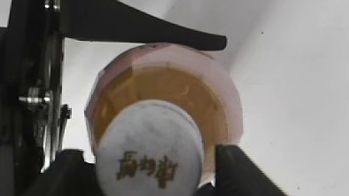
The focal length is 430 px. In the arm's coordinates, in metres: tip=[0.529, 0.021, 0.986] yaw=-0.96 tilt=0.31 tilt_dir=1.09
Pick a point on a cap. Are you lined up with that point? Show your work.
Cap: pixel (150, 169)
Going straight down, the gripper lands at: (149, 179)
Error right in the picture: about 0.002 m
Error up in the picture: about 0.007 m
Picture right, in the arm's axes = (cos(yaw), sin(yaw)) = (cos(-0.96), sin(-0.96)) = (0.574, -0.819)
Picture up, in the arm's axes = (-sin(yaw), cos(yaw)) = (0.819, 0.574)
Move = error right * picture right + error up * picture up = 0.002 * (0.574, -0.819) + 0.007 * (0.819, 0.574) = (0.007, 0.002) m
New position = tip + move = (0.529, 0.021) + (0.007, 0.002) = (0.536, 0.023) m
Length of the move = sqrt(0.007^2 + 0.002^2) = 0.007 m
Lined up (within 0.02 m)? 0.007 < 0.02, so yes
